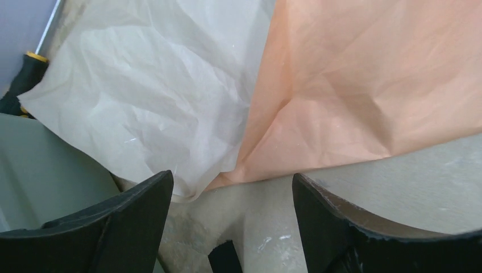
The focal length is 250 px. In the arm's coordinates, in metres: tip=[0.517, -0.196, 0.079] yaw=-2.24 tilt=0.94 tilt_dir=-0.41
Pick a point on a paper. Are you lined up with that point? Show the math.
Paper: at (367, 95)
Spot straight below the gripper: (258, 171)
Offset right in the image ≈ 0.085 m
Offset up in the image ≈ 0.059 m
Image right, in the arm's axes = (cos(yaw), sin(yaw)) = (cos(-2.24), sin(-2.24)) = (-0.620, -0.784)
Image up, in the arm's axes = (-sin(yaw), cos(yaw)) = (0.784, -0.620)
Move = offset right * image right + offset up * image up = 0.085 * (-0.620, -0.784) + 0.059 * (0.784, -0.620) = (-0.006, -0.103) m
Goal = tip + move = (0.517, -0.196) + (-0.006, -0.103) = (0.511, -0.299) m
Distance to move = sqrt((-0.006)^2 + (-0.103)^2) = 0.103 m
Lined up (within 0.02 m)? 0.103 >= 0.02, so no
